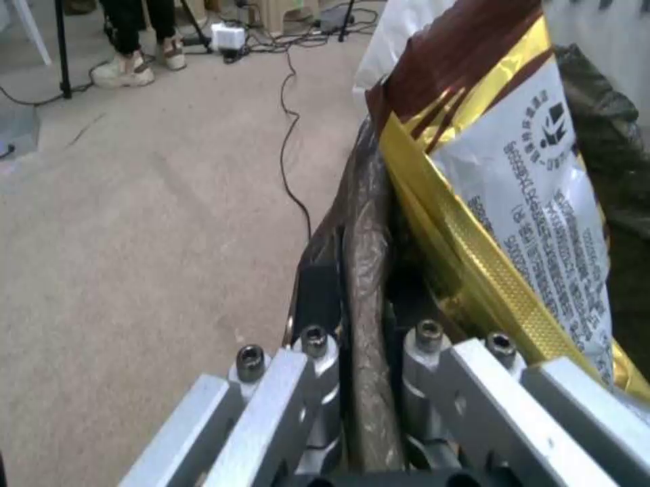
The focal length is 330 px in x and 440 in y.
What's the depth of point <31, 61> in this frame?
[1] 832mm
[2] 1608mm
[2] 1608mm
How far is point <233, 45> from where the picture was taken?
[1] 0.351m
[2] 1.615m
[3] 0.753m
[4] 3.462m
[2] 1.615m
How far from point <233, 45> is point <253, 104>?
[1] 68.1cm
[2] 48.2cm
[2] 48.2cm
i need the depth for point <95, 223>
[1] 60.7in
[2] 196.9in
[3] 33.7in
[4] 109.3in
[3] 33.7in
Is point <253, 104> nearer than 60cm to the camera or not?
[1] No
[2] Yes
[1] No
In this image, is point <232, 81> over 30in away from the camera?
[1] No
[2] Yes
[2] Yes
